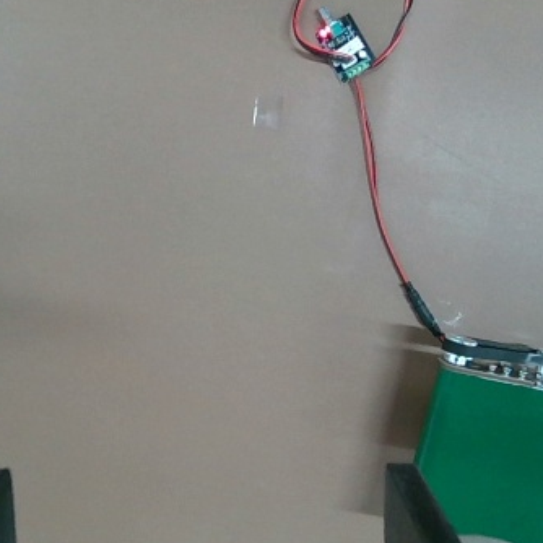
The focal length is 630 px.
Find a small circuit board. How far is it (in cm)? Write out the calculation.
Location: (340, 33)
Endpoints: (329, 13), (360, 74)
Size in pixels = √((360 - 329)² + (74 - 13)²) = 68 px
Physical size ≈ 5.9 cm
Distance from the camera = focal length · physical size / size in pixels = 630 · 5.9 / 68 = 54.7 cm
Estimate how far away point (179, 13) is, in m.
0.54
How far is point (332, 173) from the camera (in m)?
0.56
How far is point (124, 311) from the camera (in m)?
0.56
